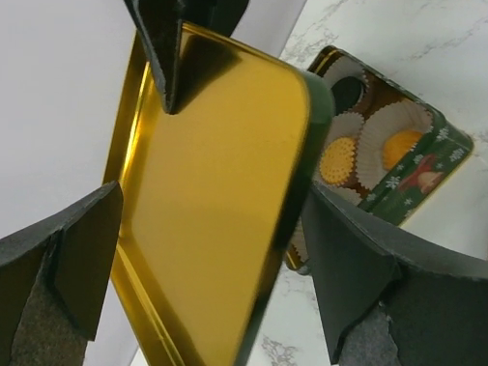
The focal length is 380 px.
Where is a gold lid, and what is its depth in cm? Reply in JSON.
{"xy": [214, 175], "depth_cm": 18.6}
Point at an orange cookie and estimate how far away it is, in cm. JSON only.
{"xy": [398, 144], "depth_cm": 31.6}
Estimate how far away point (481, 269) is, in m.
0.062
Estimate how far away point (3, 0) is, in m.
0.443
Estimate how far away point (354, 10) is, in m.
0.466
